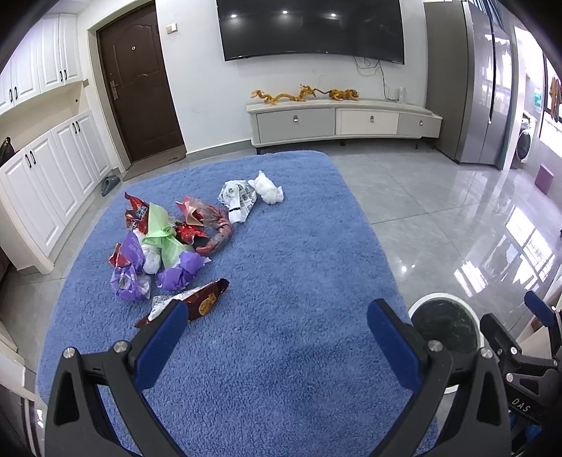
the dark red foil snack wrapper at x=197, y=304 vs the printed white plastic bag at x=237, y=199, which is further away
printed white plastic bag
Could you estimate how far the spot at x=302, y=80 is from the camera? (Unit: cm) Round it. Digits only.
140
Given the spot at x=219, y=107 and the spot at x=273, y=312, return the one farther from the camera.
spot at x=219, y=107
Which would the camera see as farther away: the spot at x=111, y=240 or the spot at x=167, y=190?
spot at x=167, y=190
